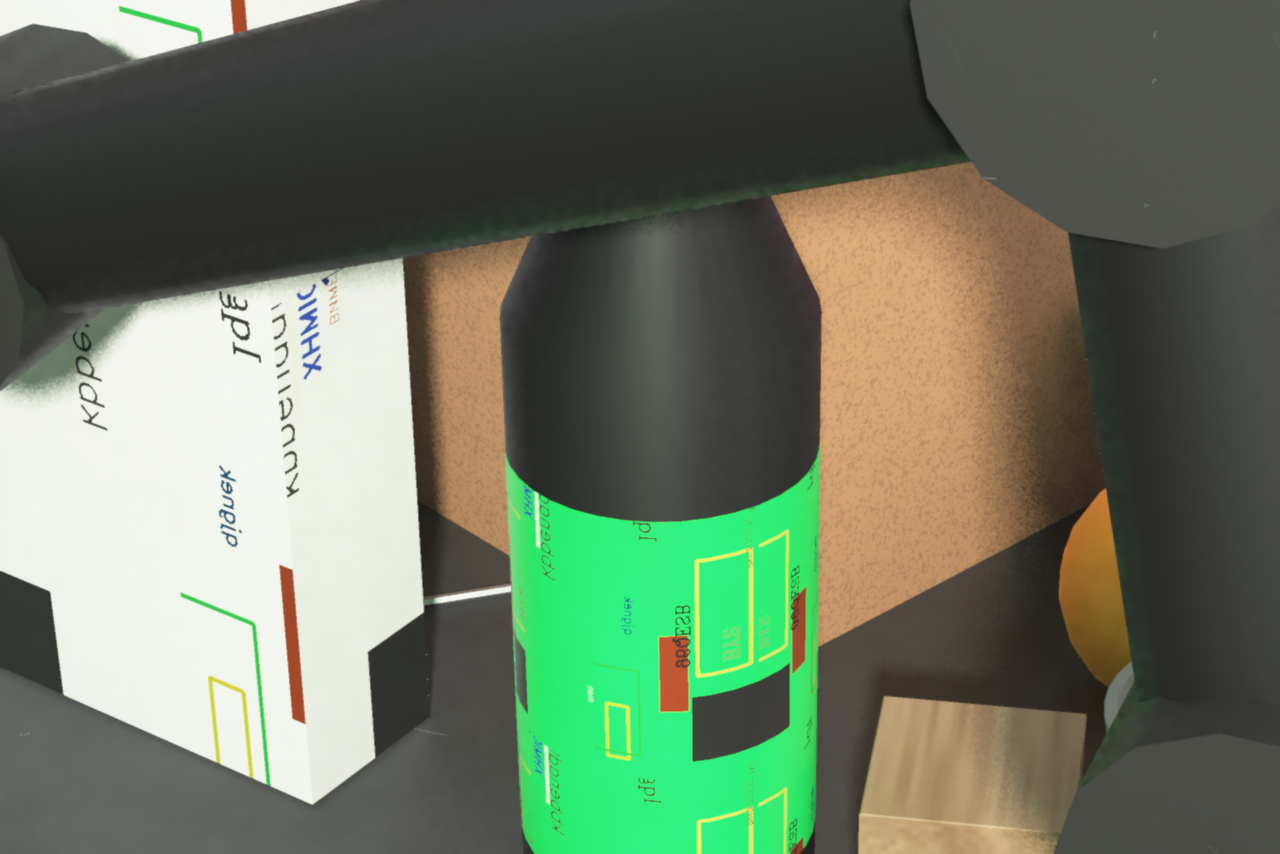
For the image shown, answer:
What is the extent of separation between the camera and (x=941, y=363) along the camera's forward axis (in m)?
0.934

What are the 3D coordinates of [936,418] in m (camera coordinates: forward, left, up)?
(0.942, -0.090, 0.003)

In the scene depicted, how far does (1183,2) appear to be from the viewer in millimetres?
452

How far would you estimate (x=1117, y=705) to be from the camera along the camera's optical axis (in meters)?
0.764

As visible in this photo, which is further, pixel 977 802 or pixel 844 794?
pixel 844 794

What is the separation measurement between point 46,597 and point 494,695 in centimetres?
13.5

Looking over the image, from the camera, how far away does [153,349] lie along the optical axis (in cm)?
83.4

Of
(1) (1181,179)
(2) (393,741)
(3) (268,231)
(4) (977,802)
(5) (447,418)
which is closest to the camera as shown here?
(1) (1181,179)

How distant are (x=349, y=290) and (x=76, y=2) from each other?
103 mm

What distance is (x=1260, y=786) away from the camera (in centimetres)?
51.0

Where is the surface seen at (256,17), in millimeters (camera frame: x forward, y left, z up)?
(763, 94, 101)

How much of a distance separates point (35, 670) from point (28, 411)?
0.093 m

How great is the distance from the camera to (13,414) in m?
0.883

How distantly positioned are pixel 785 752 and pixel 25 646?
10.75 inches

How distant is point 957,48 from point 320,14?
0.636 ft

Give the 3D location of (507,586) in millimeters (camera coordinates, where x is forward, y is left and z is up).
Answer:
(971, 41, -50)

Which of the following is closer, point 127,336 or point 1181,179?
point 1181,179

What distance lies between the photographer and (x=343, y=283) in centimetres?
82.1

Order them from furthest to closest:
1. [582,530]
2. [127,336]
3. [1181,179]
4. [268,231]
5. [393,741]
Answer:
[393,741]
[127,336]
[582,530]
[268,231]
[1181,179]

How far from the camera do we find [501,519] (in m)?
0.989

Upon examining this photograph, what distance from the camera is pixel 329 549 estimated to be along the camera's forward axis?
849mm

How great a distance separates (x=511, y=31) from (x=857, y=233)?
0.333 metres
